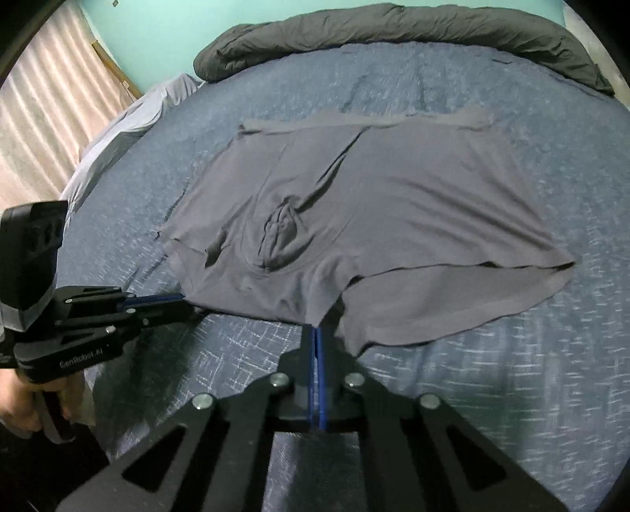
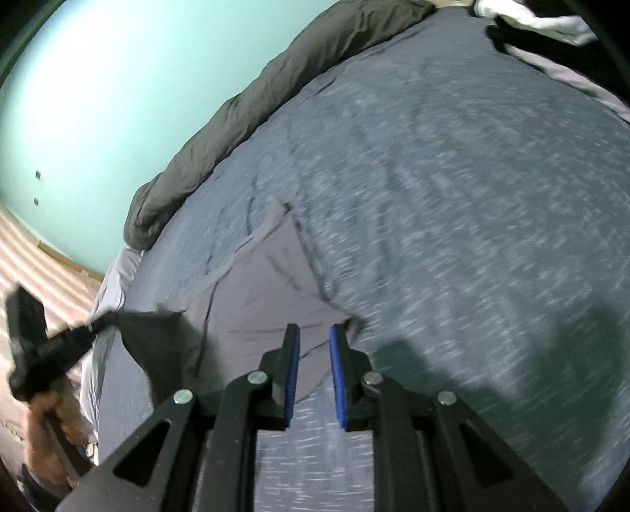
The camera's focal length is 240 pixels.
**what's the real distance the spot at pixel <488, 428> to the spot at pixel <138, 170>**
Around 158.8 cm.

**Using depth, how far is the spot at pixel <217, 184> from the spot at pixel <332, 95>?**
Somewhere around 43.4 cm.

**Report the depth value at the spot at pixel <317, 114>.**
Estimated at 46.6 cm.

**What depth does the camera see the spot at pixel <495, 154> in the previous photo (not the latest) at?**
16.6 cm.

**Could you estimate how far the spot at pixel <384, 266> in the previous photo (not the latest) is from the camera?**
I'd say 14.8 cm.

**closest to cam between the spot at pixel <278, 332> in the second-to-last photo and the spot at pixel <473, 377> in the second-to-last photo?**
The spot at pixel <473, 377> in the second-to-last photo, by the look of it.

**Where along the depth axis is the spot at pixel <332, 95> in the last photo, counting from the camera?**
The spot at pixel <332, 95> in the last photo sits about 49.1 cm away.

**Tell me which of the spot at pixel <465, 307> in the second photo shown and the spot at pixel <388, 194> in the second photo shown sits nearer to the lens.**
The spot at pixel <465, 307> in the second photo shown is closest.

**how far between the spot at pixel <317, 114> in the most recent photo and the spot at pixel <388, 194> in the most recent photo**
About 37.6 cm, straight-line.

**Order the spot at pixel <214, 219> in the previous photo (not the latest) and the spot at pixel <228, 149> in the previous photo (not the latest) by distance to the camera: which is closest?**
The spot at pixel <214, 219> in the previous photo (not the latest) is the nearer one.

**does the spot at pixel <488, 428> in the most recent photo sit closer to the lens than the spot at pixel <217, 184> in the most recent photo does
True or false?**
True.

